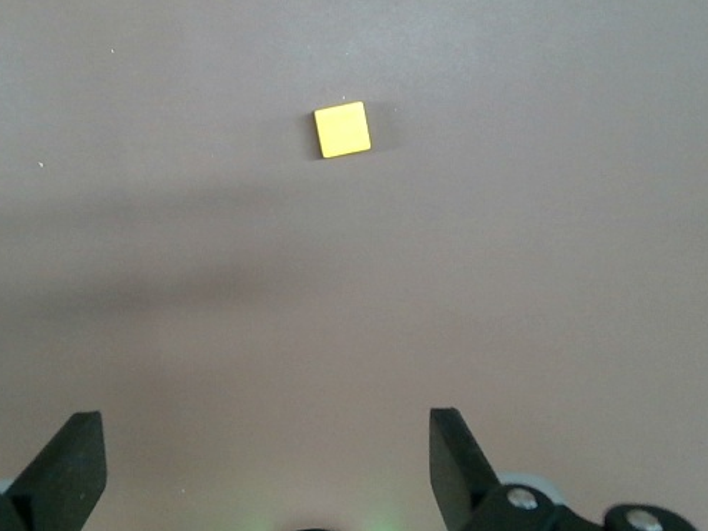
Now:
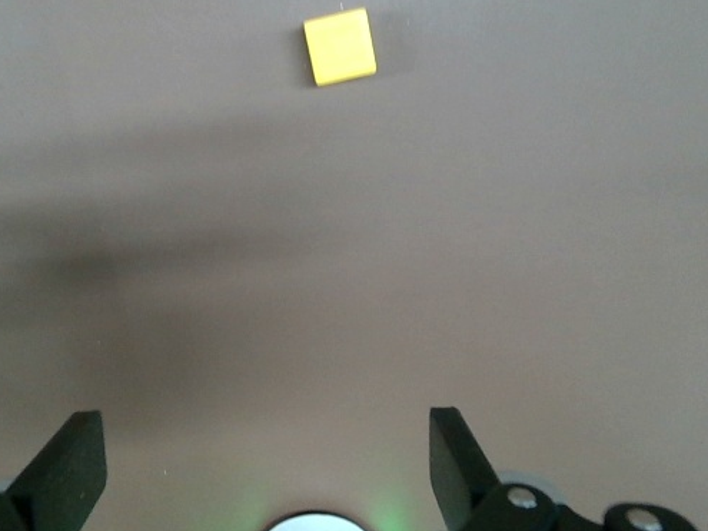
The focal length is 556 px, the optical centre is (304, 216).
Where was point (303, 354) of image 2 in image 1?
[307, 382]
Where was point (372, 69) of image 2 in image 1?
[367, 146]
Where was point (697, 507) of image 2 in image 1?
hidden
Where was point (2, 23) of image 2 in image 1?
[76, 104]
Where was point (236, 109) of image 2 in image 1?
[258, 175]
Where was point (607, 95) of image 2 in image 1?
[554, 169]
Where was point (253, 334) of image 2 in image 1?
[265, 363]
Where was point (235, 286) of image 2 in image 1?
[251, 322]
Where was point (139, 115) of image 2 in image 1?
[180, 178]
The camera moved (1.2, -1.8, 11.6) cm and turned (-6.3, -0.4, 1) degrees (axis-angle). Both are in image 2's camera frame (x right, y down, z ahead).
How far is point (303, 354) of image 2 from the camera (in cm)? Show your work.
Same point in image 1: (307, 382)
Lens distortion: small
With the camera's turn undone = (307, 382) rotated by (6.3, 0.4, -1) degrees = (313, 317)
Parallax in y = 317 - 354 = -37 px
Pixels from centre = 317 - 216 = 101 px
Depth = (focal length · move down - pixels from centre · move ahead) / parallax = (556 · (-1.8) - 101 · 11.6) / (-37) = (-1000.8 - 1171.6) / (-37) = -2172.4 / (-37) = 58.7 cm
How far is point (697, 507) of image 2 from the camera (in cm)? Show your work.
Same point in image 1: hidden, so can't triangulate
Depth ≈ 64.6 cm
